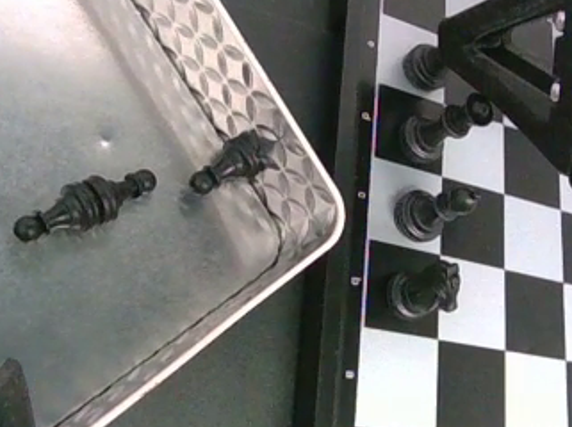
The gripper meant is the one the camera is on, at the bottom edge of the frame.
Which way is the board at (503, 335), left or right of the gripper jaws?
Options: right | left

right

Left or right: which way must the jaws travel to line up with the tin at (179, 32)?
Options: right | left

left

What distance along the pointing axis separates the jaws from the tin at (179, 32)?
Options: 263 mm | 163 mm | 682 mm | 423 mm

163 mm

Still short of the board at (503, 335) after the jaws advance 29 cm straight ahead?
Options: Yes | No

No

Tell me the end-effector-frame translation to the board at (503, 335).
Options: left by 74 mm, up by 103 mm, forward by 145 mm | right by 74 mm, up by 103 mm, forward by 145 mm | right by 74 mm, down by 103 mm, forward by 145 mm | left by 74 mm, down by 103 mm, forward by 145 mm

right by 74 mm, down by 103 mm, forward by 145 mm

